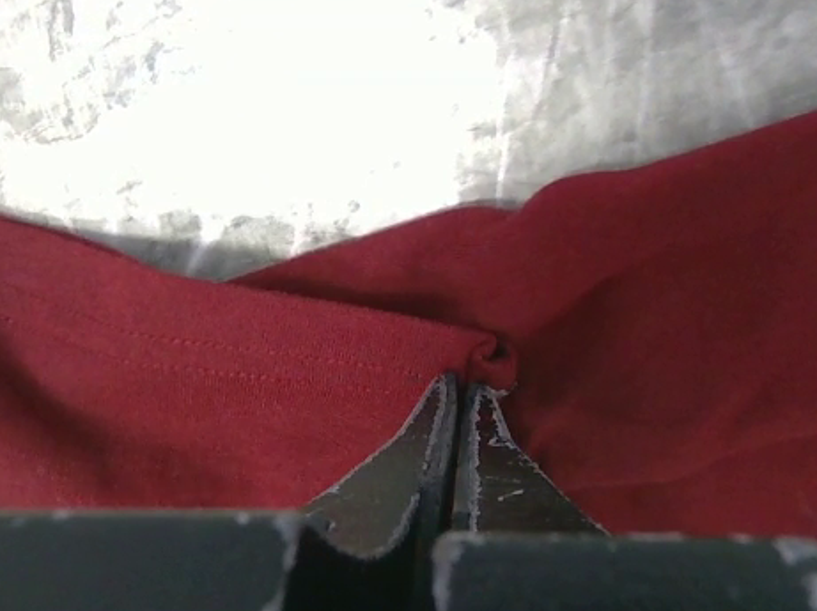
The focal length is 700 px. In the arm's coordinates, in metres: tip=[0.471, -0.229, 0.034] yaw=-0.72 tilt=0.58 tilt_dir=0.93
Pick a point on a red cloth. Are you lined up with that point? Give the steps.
Red cloth: pixel (493, 358)
Where the gripper would land: (470, 379)
Gap right in the picture ≈ 0.005 m
Gap up in the picture ≈ 0.006 m
Picture right, in the arm's axes = (cos(yaw), sin(yaw)) = (cos(-0.72), sin(-0.72)) = (0.752, -0.659)
Picture up, in the arm's axes = (-sin(yaw), cos(yaw)) = (0.659, 0.752)
Move = gap right · picture right + gap up · picture up = 0.005 · (0.752, -0.659) + 0.006 · (0.659, 0.752) = (0.008, 0.001) m
Target = tip + move = (0.471, -0.229) + (0.008, 0.001) = (0.479, -0.228) m
Length of the move = √(0.008² + 0.001²) = 0.008 m
Lined up (within 0.02 m)? 0.008 < 0.02, so yes
